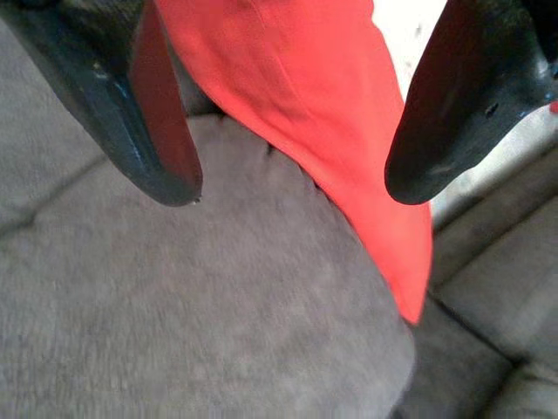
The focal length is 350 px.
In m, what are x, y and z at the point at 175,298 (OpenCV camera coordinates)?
(-0.053, 0.047, 0.176)

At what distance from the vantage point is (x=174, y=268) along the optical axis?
17.9cm

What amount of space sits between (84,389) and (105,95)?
16.9 centimetres

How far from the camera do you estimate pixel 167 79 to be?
7.0 cm

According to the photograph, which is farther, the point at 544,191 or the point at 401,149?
the point at 544,191

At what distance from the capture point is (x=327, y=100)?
0.18 m

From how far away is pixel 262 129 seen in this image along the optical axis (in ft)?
0.68

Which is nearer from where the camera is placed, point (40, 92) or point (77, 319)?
point (77, 319)

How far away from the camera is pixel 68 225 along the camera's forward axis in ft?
0.63

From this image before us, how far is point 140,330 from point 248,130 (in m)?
0.13

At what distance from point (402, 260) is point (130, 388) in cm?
22.2

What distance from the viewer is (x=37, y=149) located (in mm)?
208

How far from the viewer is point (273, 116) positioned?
19.6 cm

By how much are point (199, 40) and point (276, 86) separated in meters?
0.05

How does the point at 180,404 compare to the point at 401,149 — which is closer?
the point at 401,149

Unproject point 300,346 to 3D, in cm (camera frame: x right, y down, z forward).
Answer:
(1.1, 7.8, 19.3)

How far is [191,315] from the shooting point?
0.18m

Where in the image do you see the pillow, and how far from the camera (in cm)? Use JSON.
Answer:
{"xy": [331, 132], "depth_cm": 19.7}
